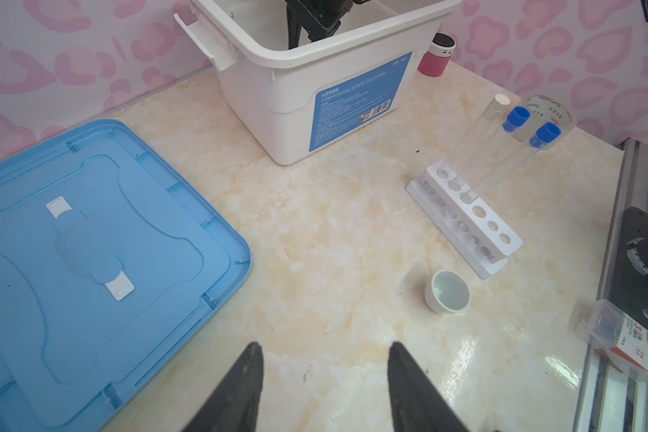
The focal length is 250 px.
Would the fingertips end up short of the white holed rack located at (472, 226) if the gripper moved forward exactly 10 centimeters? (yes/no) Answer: Yes
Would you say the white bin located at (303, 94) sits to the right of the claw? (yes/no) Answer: No
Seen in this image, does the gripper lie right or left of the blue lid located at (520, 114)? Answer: Left
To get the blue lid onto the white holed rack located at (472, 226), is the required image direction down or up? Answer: Down
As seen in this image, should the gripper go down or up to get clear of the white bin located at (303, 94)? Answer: Down
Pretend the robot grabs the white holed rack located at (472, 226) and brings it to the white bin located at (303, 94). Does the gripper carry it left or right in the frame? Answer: Left
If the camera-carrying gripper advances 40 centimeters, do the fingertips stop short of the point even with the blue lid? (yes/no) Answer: No
